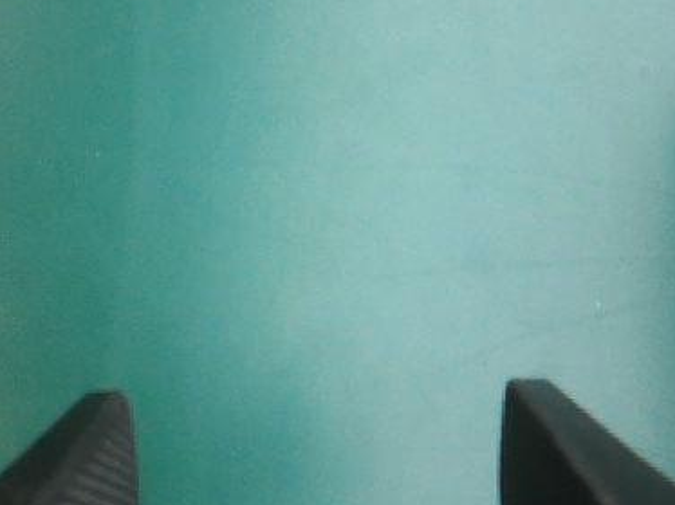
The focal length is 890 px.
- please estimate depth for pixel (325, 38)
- 26.7 centimeters
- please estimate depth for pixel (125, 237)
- 24.9 centimeters
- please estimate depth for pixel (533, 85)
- 27.6 centimeters
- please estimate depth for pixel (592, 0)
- 28.4 centimeters
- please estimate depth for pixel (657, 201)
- 27.8 centimeters
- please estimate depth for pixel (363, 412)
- 25.3 centimeters
